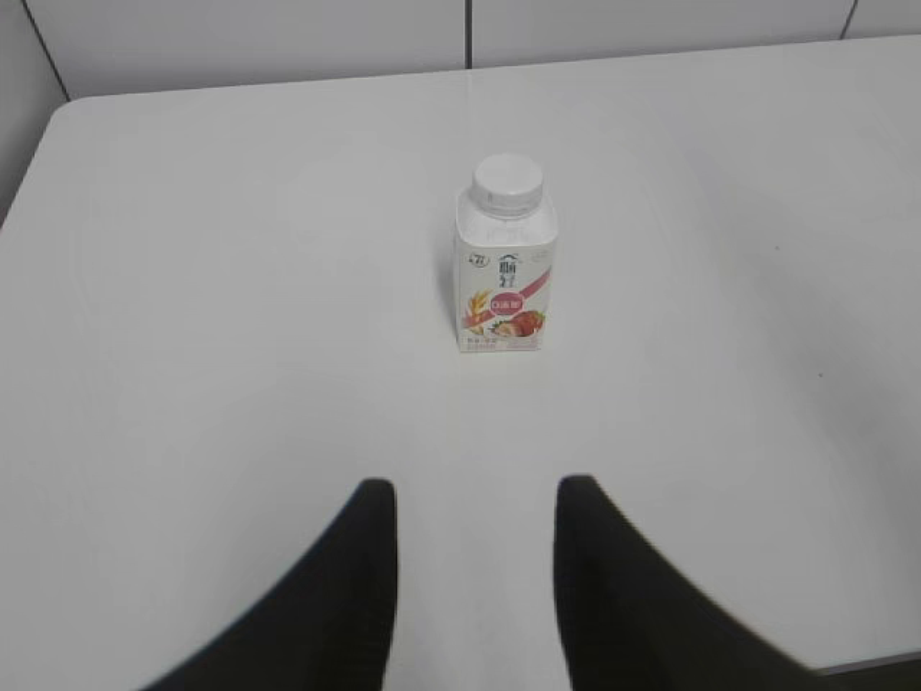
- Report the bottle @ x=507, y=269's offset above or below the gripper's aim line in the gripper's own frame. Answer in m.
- The gripper should go 0.037 meters down.
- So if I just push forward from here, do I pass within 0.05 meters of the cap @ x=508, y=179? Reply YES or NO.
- YES
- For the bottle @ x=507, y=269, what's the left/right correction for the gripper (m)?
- My estimate is 0.021 meters to the right.
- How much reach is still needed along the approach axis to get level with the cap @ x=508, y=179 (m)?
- Roughly 0.270 meters ahead of the tips.
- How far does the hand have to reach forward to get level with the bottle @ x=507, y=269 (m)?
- About 0.273 meters, forward only.
